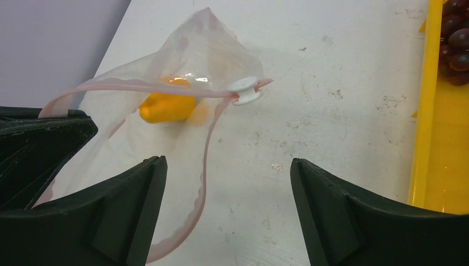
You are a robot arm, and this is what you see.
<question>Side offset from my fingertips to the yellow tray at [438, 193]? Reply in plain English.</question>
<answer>Measured left/right from the fingertips, the yellow tray sits 235 millimeters right.</answer>
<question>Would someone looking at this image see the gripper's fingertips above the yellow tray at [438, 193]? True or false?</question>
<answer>True.</answer>
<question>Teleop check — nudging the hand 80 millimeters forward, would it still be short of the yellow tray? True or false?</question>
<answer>False</answer>
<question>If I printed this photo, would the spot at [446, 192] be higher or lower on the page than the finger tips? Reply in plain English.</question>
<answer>In the photo, the spot at [446, 192] appears lower than the finger tips.</answer>
